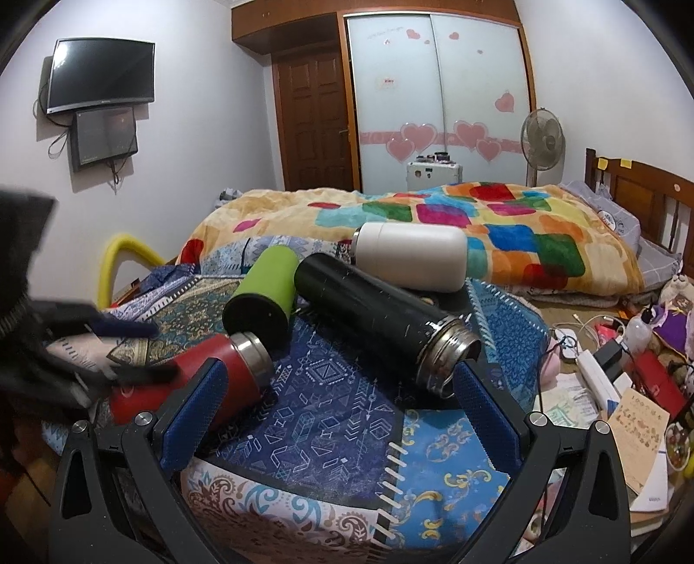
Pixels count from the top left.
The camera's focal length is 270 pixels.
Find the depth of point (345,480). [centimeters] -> The depth of point (345,480) is 13.4 cm.
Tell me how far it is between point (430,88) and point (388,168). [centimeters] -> Point (388,168) lies at a distance from point (430,88) of about 78.5 cm.
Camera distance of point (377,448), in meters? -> The estimated depth of point (377,448) from the camera is 0.154 m.
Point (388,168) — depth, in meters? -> Point (388,168) lies at roughly 1.973 m from the camera.
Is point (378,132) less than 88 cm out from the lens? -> No
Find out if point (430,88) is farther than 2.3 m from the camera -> No
